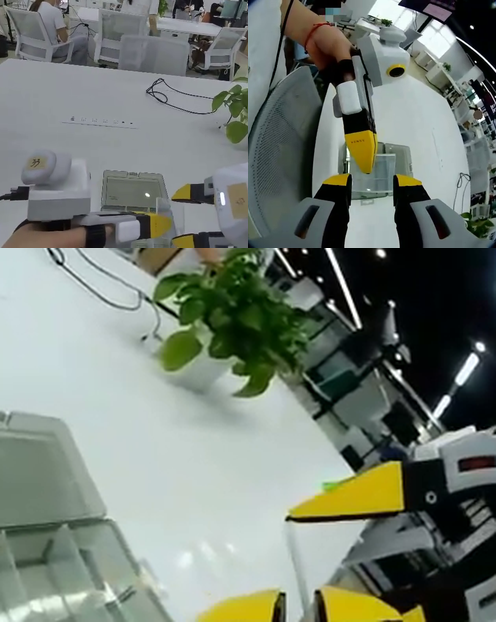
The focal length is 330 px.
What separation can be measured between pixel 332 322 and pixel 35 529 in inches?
213.94

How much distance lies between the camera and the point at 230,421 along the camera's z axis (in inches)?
30.73

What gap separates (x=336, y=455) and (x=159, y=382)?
1.19 meters

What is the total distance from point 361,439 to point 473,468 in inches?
204.50

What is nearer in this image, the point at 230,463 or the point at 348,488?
the point at 348,488

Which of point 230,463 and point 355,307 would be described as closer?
point 230,463

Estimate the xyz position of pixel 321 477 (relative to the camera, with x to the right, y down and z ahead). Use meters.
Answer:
(0.248, 0.143, 1.093)

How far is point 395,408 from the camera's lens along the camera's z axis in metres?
4.94

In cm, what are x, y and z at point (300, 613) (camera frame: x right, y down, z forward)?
(6.9, 26.0, 43.2)

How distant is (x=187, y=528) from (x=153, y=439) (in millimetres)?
147

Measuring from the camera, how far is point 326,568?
615mm

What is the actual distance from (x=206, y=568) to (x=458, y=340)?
15.195 feet

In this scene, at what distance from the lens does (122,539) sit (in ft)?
0.82

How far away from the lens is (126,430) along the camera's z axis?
1.427 ft

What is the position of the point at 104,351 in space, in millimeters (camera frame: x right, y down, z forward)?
(-249, -141, 520)

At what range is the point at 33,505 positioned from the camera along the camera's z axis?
217 millimetres

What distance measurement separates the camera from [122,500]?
1.118 feet

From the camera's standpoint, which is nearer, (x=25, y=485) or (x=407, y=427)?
(x=25, y=485)

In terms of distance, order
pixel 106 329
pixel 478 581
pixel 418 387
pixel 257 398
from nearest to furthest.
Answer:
pixel 478 581
pixel 106 329
pixel 257 398
pixel 418 387

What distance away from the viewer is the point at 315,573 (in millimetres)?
565

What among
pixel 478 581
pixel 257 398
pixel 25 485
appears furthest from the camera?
pixel 257 398

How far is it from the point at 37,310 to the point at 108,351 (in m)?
0.15

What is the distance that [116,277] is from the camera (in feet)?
2.66
